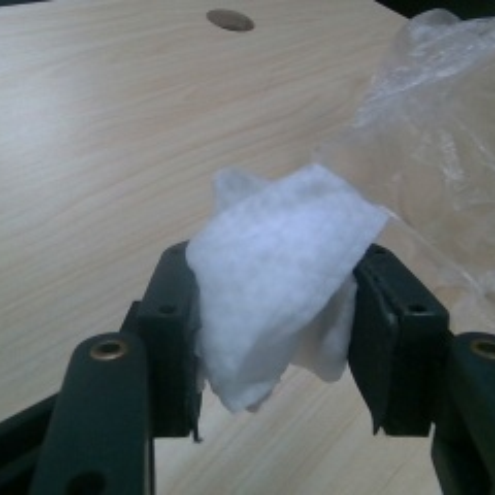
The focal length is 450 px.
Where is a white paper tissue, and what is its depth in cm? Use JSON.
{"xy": [275, 252], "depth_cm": 8.6}
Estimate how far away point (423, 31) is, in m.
0.25
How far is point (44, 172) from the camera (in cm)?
25.8
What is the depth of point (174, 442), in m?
0.18
